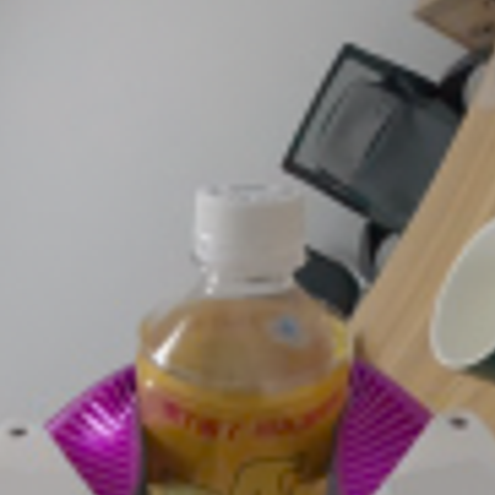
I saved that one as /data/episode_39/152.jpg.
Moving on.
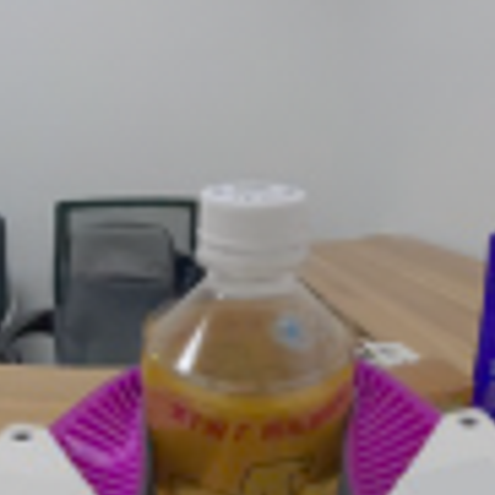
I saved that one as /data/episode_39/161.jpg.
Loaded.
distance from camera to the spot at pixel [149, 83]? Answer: I'd estimate 5.0 feet.
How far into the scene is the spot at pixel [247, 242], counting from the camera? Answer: It's 0.3 feet away.
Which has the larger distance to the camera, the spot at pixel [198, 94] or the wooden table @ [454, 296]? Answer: I'd go with the spot at pixel [198, 94].
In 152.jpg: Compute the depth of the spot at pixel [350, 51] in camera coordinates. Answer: 4.2 feet or so.
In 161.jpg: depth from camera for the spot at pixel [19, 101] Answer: Approximately 4.6 feet.
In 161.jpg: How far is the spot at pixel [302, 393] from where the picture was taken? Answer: 0.3 feet, roughly.
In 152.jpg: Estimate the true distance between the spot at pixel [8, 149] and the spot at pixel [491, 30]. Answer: Around 5.7 feet, point to point.
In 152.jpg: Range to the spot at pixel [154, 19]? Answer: Somewhere near 5.0 feet.
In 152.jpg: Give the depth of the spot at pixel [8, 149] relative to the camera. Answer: It's roughly 5.5 feet from the lens.
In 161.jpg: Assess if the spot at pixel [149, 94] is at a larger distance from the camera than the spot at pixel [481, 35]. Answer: yes
